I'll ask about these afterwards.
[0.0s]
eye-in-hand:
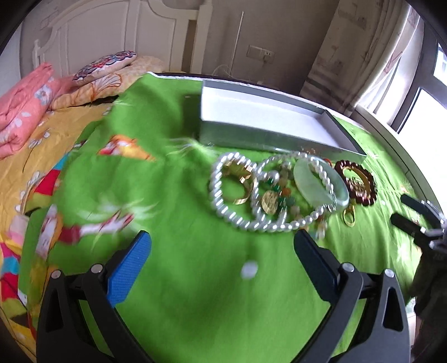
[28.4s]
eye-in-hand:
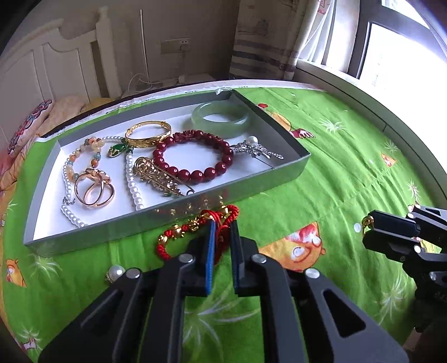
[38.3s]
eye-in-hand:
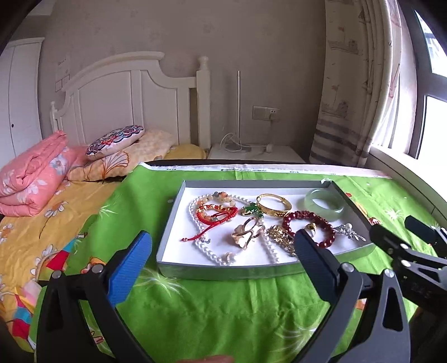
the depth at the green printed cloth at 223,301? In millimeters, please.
145 millimeters
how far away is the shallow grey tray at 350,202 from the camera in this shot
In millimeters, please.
239 millimeters
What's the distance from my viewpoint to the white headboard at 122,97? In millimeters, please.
915 millimeters
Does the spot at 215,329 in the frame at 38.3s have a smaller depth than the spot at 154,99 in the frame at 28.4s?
yes
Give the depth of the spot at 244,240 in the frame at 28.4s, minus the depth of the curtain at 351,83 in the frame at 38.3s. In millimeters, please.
-449 millimeters
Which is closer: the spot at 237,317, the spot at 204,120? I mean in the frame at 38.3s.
the spot at 237,317
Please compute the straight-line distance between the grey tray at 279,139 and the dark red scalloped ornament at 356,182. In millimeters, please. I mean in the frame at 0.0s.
140 millimeters
